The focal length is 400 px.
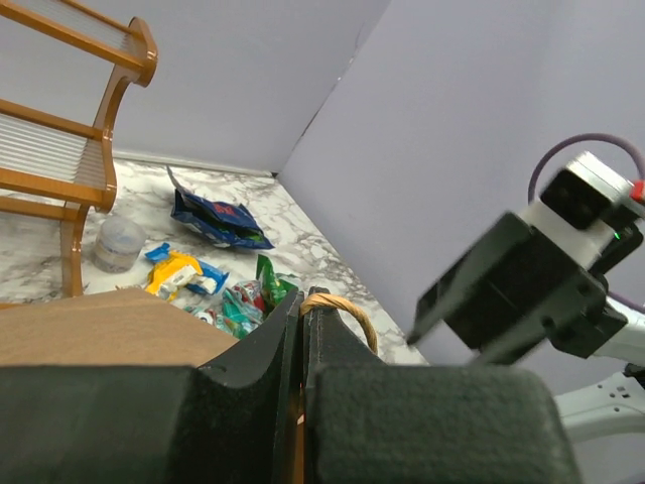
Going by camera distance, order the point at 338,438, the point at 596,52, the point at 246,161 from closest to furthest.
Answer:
the point at 338,438, the point at 596,52, the point at 246,161

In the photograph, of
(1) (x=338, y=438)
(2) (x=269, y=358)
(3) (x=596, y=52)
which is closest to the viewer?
(1) (x=338, y=438)

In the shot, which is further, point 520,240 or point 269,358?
point 520,240

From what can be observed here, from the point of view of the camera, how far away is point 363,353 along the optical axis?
8.4 cm

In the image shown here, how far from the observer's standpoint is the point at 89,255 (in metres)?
0.538

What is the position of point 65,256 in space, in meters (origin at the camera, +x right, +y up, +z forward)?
(-0.330, -0.012, 0.494)

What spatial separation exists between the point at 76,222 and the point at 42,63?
284mm

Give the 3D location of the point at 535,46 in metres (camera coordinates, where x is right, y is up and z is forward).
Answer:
(0.399, 0.382, 0.744)

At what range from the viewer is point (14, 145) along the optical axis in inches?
15.87

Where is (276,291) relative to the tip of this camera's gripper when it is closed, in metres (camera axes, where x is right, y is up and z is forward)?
(-0.068, -0.049, 0.451)

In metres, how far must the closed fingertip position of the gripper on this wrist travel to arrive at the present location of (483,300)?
0.196

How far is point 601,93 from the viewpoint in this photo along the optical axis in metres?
0.687

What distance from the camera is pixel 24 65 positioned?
0.568m

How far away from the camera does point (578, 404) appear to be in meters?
0.516

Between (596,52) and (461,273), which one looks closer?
(461,273)

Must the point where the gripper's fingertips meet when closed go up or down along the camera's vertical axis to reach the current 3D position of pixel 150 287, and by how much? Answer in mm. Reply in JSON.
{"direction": "down", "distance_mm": 37}

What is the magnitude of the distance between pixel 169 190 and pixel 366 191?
1.504 ft

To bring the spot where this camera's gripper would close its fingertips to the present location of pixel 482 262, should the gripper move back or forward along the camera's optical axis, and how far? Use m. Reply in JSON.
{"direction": "forward", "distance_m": 0.129}

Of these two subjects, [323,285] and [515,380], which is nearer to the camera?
[515,380]

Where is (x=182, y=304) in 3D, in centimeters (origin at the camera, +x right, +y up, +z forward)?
(-21.1, -8.3, 57.9)

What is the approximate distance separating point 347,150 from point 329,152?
5.7 centimetres

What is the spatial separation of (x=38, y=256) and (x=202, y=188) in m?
0.385

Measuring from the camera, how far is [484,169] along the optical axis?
812mm

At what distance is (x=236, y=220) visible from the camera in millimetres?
725

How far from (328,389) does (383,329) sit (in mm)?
853

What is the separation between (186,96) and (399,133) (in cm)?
47.0

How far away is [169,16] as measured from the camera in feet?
2.104
